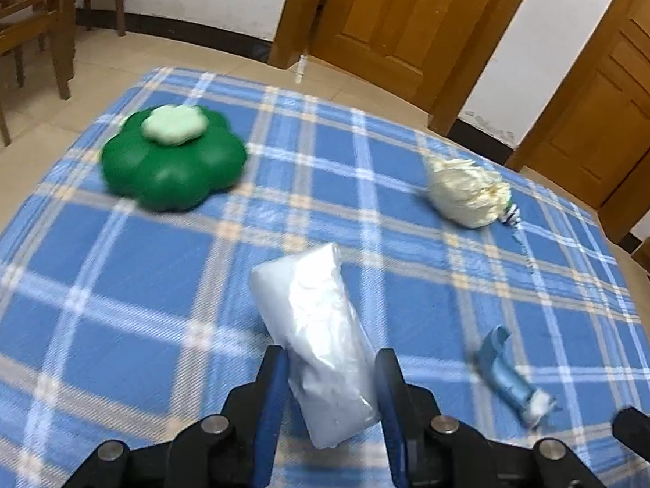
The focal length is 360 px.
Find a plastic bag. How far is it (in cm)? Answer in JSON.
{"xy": [299, 291], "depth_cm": 12.6}
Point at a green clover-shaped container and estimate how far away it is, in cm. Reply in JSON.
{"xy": [160, 175], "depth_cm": 17.5}
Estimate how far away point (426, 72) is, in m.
1.640
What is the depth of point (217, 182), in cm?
20.1
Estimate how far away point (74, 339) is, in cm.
13.0
